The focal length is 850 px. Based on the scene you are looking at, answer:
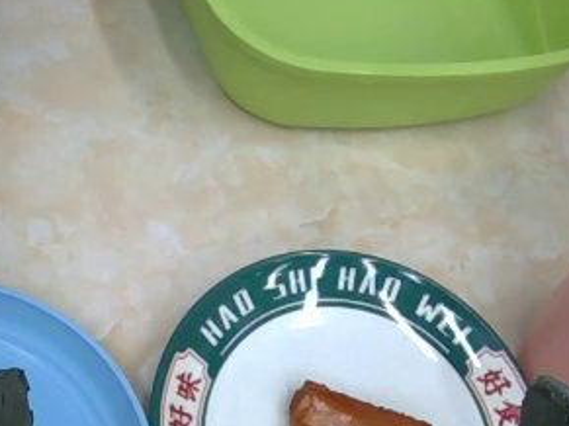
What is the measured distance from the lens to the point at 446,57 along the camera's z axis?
59.3 cm

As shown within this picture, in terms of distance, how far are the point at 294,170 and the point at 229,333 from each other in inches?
4.94

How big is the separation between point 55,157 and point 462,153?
0.254 m

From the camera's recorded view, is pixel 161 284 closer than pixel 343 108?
Yes

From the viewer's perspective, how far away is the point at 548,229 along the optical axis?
53.2cm

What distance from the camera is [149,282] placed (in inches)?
17.32

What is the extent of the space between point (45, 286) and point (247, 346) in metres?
0.107

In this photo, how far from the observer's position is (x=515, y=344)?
476 mm

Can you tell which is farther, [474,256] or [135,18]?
[135,18]

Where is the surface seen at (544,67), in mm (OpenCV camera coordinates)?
(148, -82, 495)

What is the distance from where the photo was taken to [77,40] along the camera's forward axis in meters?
0.521

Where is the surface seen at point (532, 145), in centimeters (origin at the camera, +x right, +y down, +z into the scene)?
(16.4, -4.4, 56.9)

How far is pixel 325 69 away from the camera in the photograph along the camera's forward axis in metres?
0.448

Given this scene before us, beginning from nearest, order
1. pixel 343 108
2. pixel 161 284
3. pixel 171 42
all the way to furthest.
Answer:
pixel 161 284
pixel 343 108
pixel 171 42

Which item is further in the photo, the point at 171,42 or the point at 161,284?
the point at 171,42

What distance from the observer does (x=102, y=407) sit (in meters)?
0.379

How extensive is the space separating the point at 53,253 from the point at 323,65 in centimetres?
17.1

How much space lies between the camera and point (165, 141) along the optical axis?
1.621 feet

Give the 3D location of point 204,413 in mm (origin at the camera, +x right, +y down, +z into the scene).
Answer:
(-39, 96, 396)

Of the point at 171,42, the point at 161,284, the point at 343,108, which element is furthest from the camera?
the point at 171,42

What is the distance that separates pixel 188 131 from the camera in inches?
19.82

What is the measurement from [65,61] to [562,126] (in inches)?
13.04

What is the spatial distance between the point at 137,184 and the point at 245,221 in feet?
0.208
